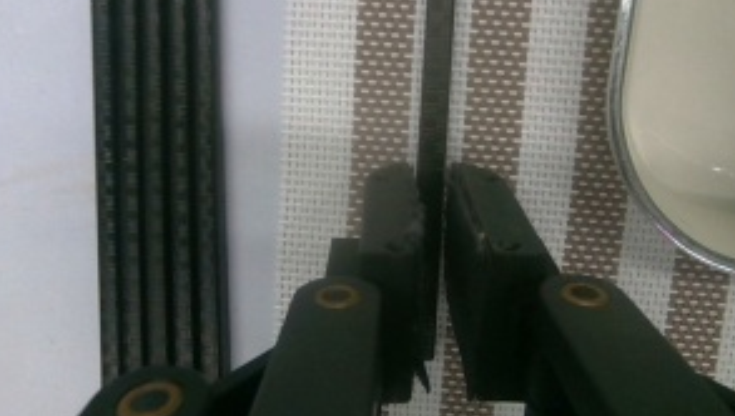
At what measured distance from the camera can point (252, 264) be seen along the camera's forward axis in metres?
0.12

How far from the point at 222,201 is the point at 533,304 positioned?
70 mm

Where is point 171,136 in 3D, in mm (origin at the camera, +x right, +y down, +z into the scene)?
(-40, -15, 113)

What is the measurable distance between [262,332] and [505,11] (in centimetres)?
8.5

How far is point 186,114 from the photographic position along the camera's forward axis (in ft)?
0.37

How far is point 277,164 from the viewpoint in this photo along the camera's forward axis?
115 mm

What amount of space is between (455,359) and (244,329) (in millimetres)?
46

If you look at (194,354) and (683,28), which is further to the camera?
(194,354)

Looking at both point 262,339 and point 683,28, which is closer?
point 683,28

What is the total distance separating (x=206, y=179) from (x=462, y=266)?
6.0 cm

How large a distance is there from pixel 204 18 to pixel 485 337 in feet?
0.27

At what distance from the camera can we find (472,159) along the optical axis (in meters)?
0.11

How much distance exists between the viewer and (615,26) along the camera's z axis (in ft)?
0.34

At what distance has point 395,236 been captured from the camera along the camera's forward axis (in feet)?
0.25

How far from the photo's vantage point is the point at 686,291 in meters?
0.11

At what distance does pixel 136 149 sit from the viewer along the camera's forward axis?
11.4 centimetres

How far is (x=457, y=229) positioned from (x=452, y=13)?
1.83 inches

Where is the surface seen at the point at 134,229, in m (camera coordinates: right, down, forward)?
(-0.050, 0.004, 0.118)

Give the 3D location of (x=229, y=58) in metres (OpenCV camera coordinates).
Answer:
(-0.028, -0.031, 0.111)

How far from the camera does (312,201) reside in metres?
0.12
